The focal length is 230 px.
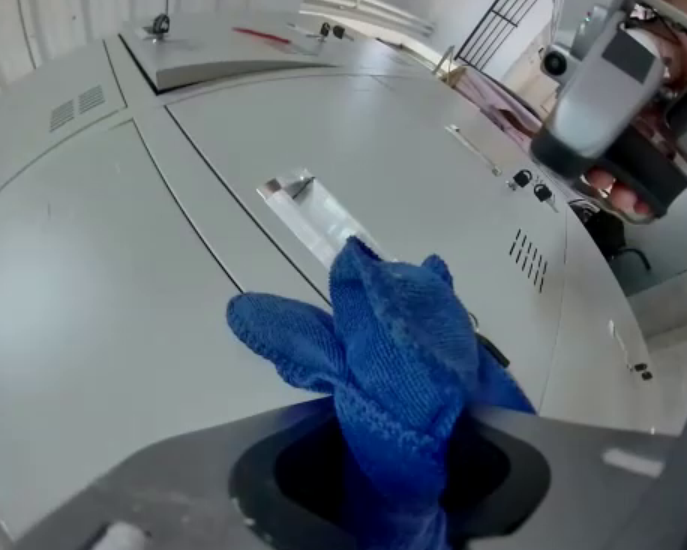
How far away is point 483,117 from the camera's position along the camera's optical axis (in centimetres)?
42.5

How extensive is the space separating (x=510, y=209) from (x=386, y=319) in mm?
293

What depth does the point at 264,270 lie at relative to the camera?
12.4 cm

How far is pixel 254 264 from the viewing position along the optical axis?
124 mm

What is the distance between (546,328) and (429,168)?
8.42 inches

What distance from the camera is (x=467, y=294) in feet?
0.522

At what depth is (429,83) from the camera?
0.398m

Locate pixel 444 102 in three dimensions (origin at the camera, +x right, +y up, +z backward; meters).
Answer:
(0.192, 0.352, -0.361)

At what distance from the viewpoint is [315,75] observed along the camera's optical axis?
24.5 cm

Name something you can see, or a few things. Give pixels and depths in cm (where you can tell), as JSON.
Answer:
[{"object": "grey locker door", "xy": [74, 310]}, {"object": "blue knitted cloth", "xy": [395, 369], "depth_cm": 7.3}]

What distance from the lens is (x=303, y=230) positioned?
142 millimetres

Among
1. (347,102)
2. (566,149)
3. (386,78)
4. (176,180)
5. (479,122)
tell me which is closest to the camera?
(566,149)

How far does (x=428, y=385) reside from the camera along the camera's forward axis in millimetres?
70

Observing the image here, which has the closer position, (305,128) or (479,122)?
(305,128)

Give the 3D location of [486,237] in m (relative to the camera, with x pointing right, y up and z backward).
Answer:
(0.144, 0.039, -0.200)

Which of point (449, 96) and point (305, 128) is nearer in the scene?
point (305, 128)

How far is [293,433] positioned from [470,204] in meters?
0.251

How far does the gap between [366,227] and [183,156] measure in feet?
0.471
